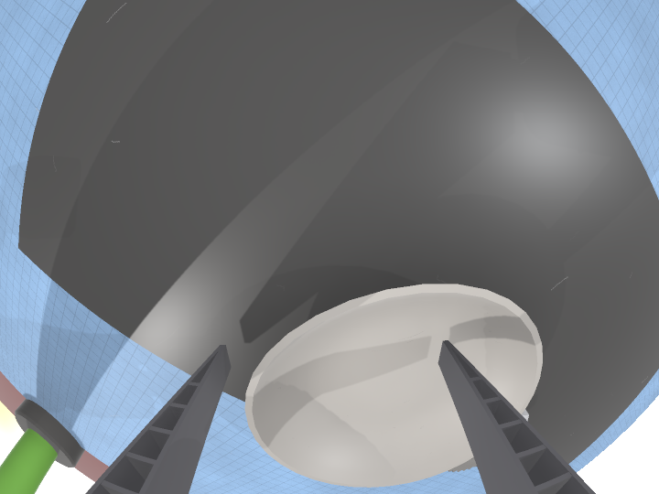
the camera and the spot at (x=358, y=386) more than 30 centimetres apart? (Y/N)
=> N
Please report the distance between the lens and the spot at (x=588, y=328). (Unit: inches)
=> 5.3 inches
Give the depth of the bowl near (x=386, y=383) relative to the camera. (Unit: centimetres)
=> 13.3 centimetres
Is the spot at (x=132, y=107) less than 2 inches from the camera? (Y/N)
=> N
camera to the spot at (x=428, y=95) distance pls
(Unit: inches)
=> 3.8 inches
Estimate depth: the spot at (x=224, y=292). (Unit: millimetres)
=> 121 millimetres
